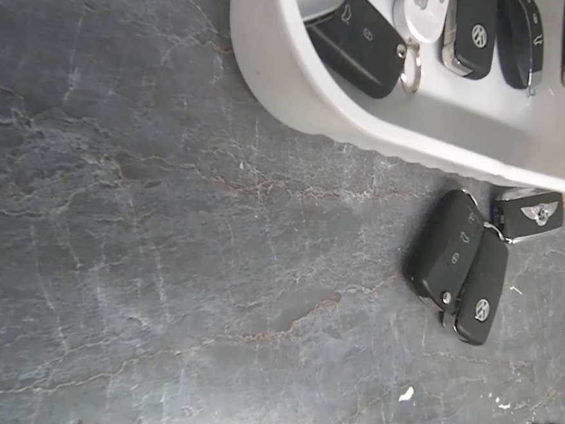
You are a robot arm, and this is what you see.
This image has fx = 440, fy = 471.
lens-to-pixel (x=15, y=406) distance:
15.4 cm
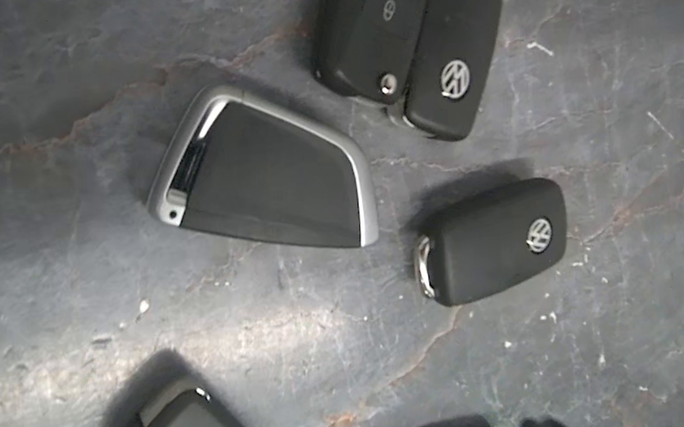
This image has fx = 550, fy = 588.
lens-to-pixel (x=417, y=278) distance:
20.9 cm
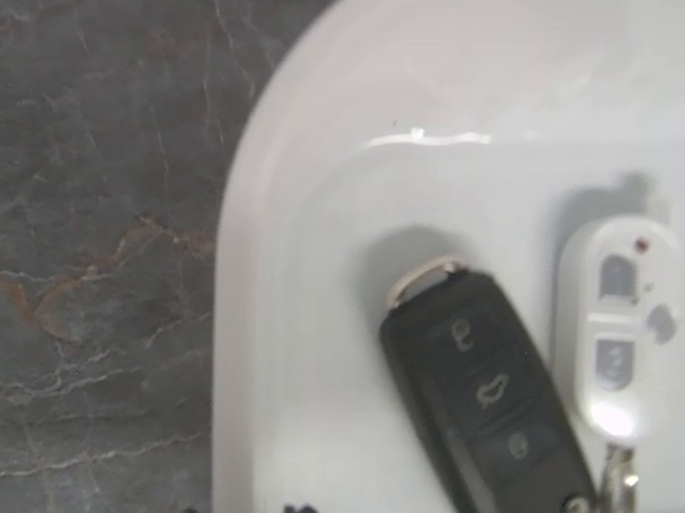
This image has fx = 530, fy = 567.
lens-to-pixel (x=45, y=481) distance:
12.6 cm
